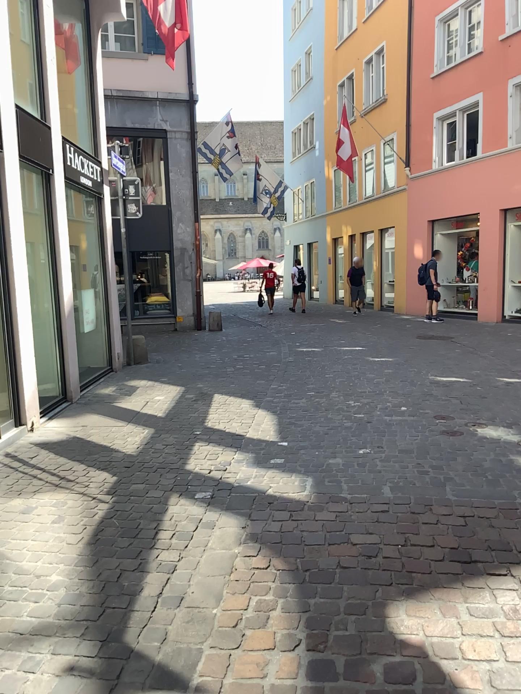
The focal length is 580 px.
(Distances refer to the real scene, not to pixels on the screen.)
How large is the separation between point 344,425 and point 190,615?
277 cm

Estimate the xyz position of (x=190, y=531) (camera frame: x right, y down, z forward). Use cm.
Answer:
(-37, 96, 300)

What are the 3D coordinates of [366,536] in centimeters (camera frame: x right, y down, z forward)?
(51, 94, 283)

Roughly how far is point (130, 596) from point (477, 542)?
63.0 inches

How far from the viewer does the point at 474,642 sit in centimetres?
201

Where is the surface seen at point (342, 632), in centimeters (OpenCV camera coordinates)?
(29, 104, 210)

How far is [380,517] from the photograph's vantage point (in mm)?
3039

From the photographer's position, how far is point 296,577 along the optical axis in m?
2.49

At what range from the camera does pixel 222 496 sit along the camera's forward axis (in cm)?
346

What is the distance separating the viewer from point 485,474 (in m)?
3.62

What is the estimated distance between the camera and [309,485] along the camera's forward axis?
3.56m

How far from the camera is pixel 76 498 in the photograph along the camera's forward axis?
3445 millimetres

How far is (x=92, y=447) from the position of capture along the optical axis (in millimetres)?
4477

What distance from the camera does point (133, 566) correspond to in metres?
2.65

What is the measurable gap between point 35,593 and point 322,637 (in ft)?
3.98

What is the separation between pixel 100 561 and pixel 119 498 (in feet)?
2.51
